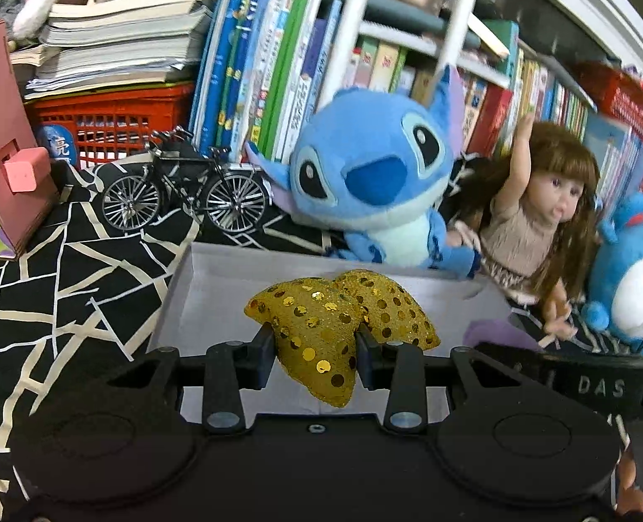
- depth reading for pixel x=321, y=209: 25.8 centimeters
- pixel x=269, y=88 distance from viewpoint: 28.6 centimeters
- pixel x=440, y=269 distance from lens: 28.9 centimeters
